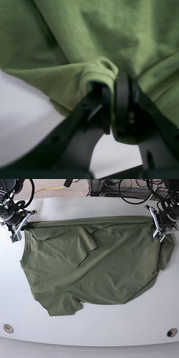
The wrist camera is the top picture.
<question>Camera-to-T-shirt at (x=131, y=35) range? Use cm.</question>
<answer>12.0 centimetres</answer>
<question>Would the spot at (x=21, y=172) be more than 10 centimetres from the camera in this shot?</question>
<answer>nope</answer>
<question>How far from the camera would you say the spot at (x=120, y=93) is? Use cm.</question>
<answer>9.2 centimetres</answer>
<question>What's the distance from my viewpoint to the spot at (x=115, y=87)? Use cm.</question>
<answer>9.6 centimetres</answer>
<question>How far off is the spot at (x=148, y=38) from whoever took this picture? Use cm.</question>
<answer>12.0 centimetres</answer>
<question>Find the distance between the spot at (x=71, y=153) and the T-shirt at (x=131, y=35). Use cm.</question>
<answer>10.4 centimetres</answer>
<question>Distance of the spot at (x=71, y=153) from the lens? Use cm.</question>
<answer>6.5 centimetres</answer>
